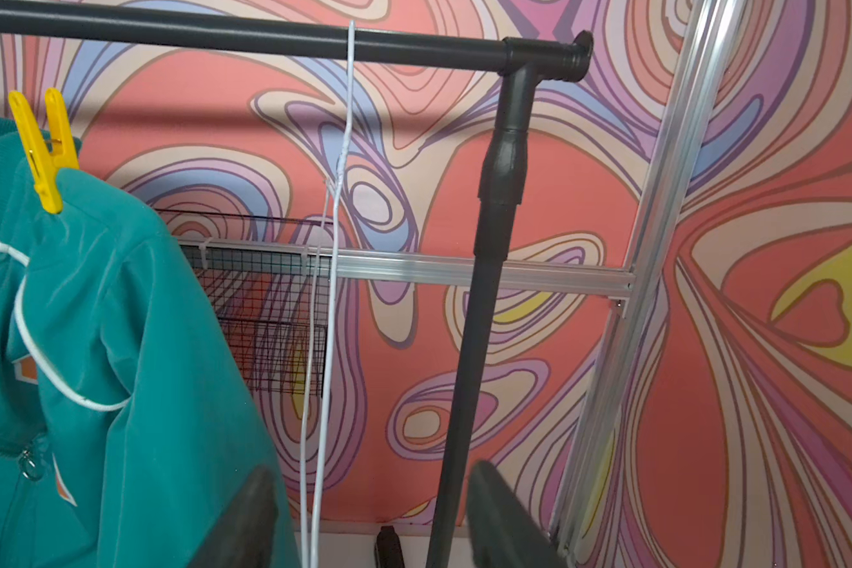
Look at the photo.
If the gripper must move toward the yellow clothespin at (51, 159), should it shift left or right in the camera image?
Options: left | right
left

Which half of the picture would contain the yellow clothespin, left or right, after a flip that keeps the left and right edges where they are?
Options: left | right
left

